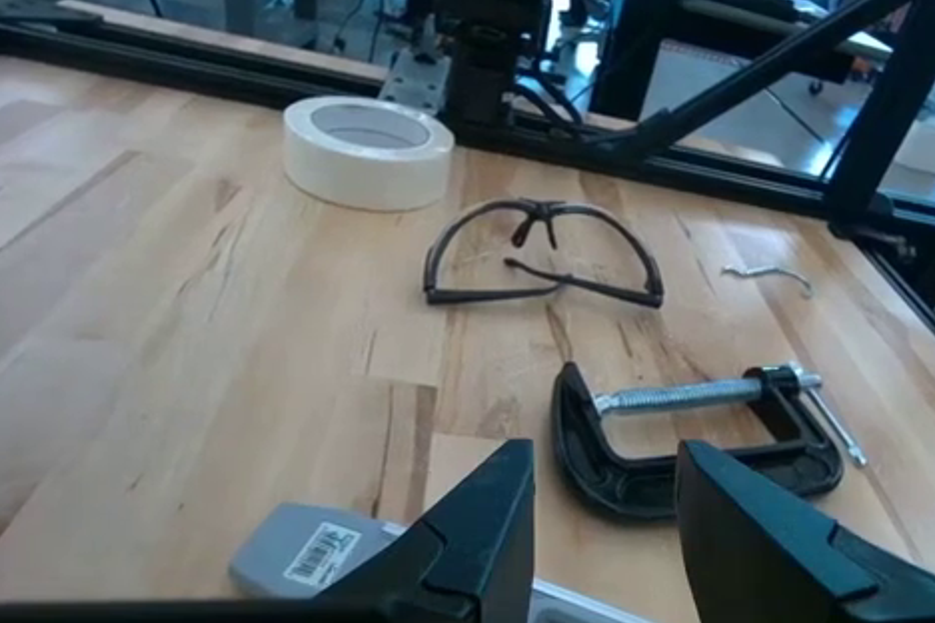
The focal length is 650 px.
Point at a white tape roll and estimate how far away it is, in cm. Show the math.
Position in the image: (368, 148)
Endpoints: (284, 143), (451, 164)
Apparent size = √((451 - 284)² + (164 - 143)²) = 168 px
Actual size ≈ 10.9 cm
Distance = focal length × actual size / apparent size = 650 × 10.9 / 168 = 42.2 cm
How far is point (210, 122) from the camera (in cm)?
48.5
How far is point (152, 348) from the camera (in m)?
0.287
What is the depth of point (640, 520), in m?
0.264
